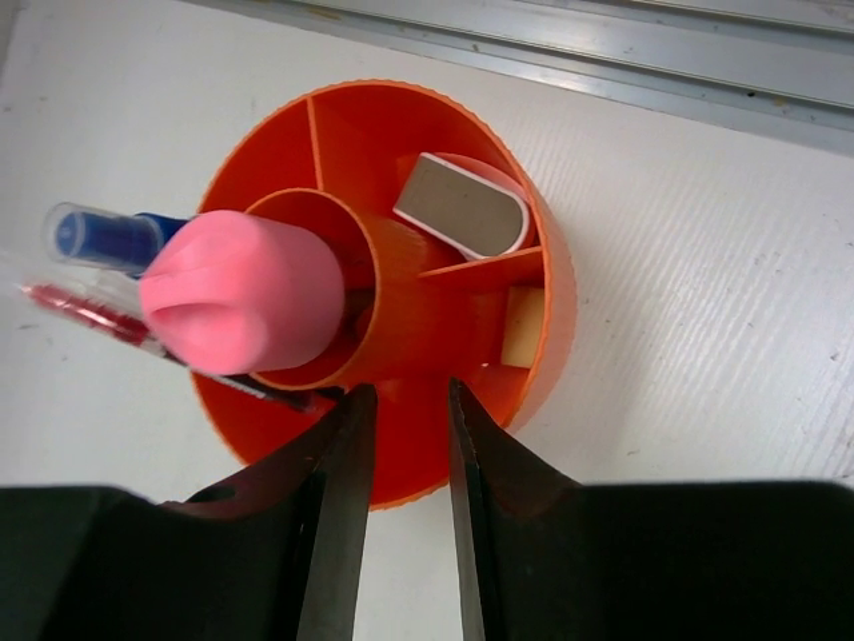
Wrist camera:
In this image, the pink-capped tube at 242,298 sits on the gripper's left.
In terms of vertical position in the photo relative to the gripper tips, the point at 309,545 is further down.
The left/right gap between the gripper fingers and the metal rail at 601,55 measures 9 cm right.
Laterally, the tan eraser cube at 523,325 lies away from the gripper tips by 4 cm right.
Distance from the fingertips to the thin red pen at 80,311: 12 cm.
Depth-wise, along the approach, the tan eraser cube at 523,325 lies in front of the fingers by 6 cm.
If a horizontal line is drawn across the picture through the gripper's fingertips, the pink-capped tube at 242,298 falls above it.
